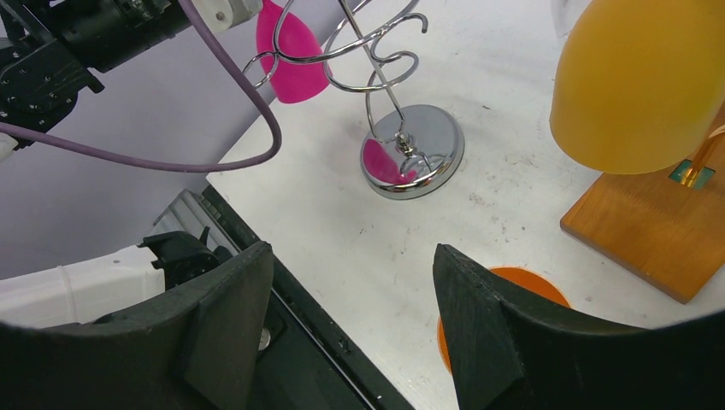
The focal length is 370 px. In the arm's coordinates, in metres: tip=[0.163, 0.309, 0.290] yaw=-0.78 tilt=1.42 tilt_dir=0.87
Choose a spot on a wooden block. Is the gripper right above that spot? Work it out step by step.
Wooden block: pixel (651, 221)
Going straight down, the gripper lands at: (482, 351)
Gap right in the picture ≈ 0.173 m
Gap up in the picture ≈ 0.098 m
Picture right, in the arm's axes = (cos(yaw), sin(yaw)) = (cos(-0.78), sin(-0.78)) = (0.711, -0.703)
Picture up, in the arm's axes = (-sin(yaw), cos(yaw)) = (0.703, 0.711)
Move = gap right × picture right + gap up × picture up = 0.173 × (0.711, -0.703) + 0.098 × (0.703, 0.711) = (0.192, -0.052) m
Goal = tip + move = (0.163, 0.309) + (0.192, -0.052) = (0.355, 0.257) m
Distance to move = √(0.192² + (-0.052)²) = 0.199 m
Lined up (within 0.02 m)? 0.199 ≥ 0.02, so no
